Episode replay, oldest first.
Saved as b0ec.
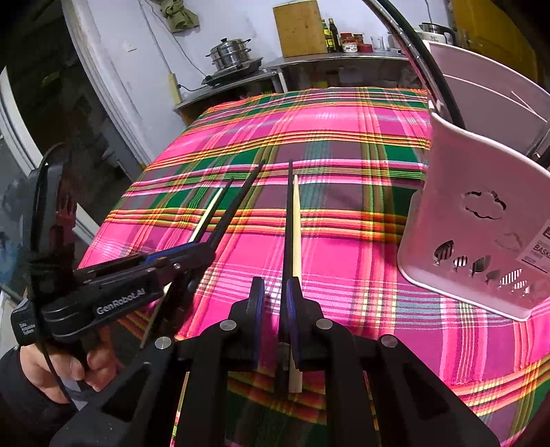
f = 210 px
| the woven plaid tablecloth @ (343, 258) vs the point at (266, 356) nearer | the point at (266, 356) |
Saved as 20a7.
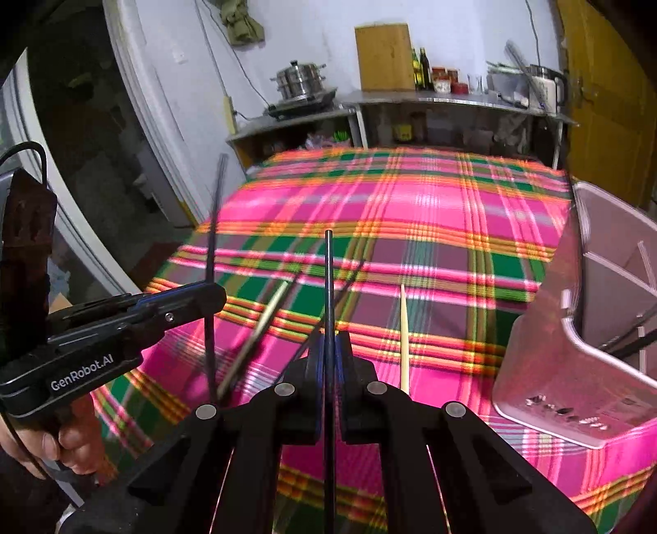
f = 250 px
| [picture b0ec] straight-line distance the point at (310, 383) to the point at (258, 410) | 1.5 inches |
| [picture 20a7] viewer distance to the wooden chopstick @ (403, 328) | 8.1 inches |
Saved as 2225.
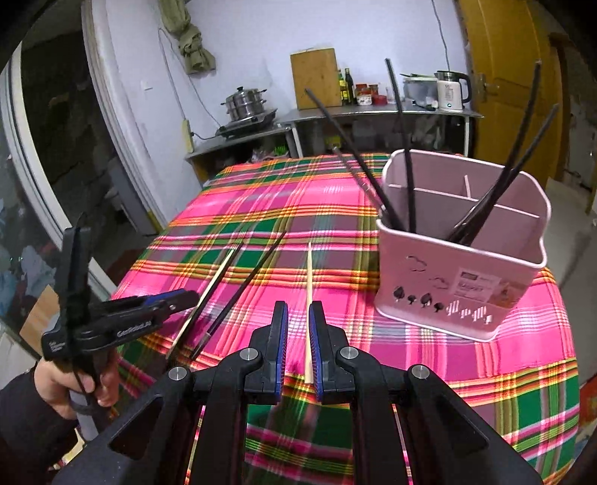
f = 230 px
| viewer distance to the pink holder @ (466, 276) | 5.5 inches |
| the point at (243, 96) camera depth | 46.9 inches |
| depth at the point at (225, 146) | 49.8 inches |
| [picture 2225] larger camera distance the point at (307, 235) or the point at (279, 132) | the point at (279, 132) |
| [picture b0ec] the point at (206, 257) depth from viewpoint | 6.9 inches |
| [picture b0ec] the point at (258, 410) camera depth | 3.8 inches |
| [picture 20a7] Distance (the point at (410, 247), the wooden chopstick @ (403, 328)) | 3.9 inches |
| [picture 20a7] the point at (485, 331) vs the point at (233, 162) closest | the point at (485, 331) |
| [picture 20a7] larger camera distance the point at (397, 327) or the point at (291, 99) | the point at (291, 99) |
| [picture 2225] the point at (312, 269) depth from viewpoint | 11.3 inches |
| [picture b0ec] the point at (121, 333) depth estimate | 6.2 inches |
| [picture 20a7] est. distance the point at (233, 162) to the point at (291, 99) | 19.4 inches |
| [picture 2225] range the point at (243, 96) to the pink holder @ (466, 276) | 58.1 inches |
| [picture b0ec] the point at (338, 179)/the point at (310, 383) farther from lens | the point at (338, 179) |
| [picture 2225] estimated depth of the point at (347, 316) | 9.0 inches |
